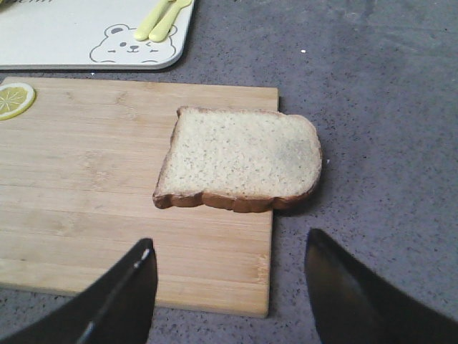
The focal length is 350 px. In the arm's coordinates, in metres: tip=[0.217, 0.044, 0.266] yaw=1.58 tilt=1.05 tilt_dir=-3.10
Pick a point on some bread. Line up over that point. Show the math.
Bread: at (240, 160)
Where the gripper would land: below the image
Error right in the image: about -0.002 m
Error up in the image: about 0.151 m
Image right, in the arm's axes = (cos(yaw), sin(yaw)) = (cos(1.58), sin(1.58)) = (-0.009, 1.000)
Image up, in the arm's axes = (-sin(yaw), cos(yaw)) = (-1.000, -0.009)
Move = error right * image right + error up * image up = -0.002 * (-0.009, 1.000) + 0.151 * (-1.000, -0.009) = (-0.151, -0.003) m
Target = tip + move = (0.217, 0.044) + (-0.151, -0.003) = (0.066, 0.041) m
Length of the move = sqrt((-0.151)^2 + (-0.003)^2) = 0.151 m
Lined up already (within 0.02 m)? 0.151 >= 0.02, so no
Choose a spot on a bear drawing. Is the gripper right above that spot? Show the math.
Bear drawing: at (132, 43)
Where the gripper would land: below the image
Error right in the image: about -0.141 m
Error up in the image: about 0.386 m
Image right, in the arm's axes = (cos(yaw), sin(yaw)) = (cos(1.58), sin(1.58)) = (-0.009, 1.000)
Image up, in the arm's axes = (-sin(yaw), cos(yaw)) = (-1.000, -0.009)
Move = error right * image right + error up * image up = -0.141 * (-0.009, 1.000) + 0.386 * (-1.000, -0.009) = (-0.385, -0.144) m
Target = tip + move = (0.217, 0.044) + (-0.385, -0.144) = (-0.168, -0.100) m
Length of the move = sqrt((-0.385)^2 + (-0.144)^2) = 0.411 m
Lined up (within 0.02 m)? 0.411 >= 0.02, so no
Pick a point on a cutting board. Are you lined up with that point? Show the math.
Cutting board: at (108, 186)
Where the gripper would land: below the image
Error right in the image: about -0.122 m
Error up in the image: about 0.140 m
Image right, in the arm's axes = (cos(yaw), sin(yaw)) = (cos(1.58), sin(1.58)) = (-0.009, 1.000)
Image up, in the arm's axes = (-sin(yaw), cos(yaw)) = (-1.000, -0.009)
Move = error right * image right + error up * image up = -0.122 * (-0.009, 1.000) + 0.140 * (-1.000, -0.009) = (-0.139, -0.123) m
Target = tip + move = (0.217, 0.044) + (-0.139, -0.123) = (0.078, -0.079) m
Length of the move = sqrt((-0.139)^2 + (-0.123)^2) = 0.186 m
Lined up (within 0.02 m)? 0.186 >= 0.02, so no
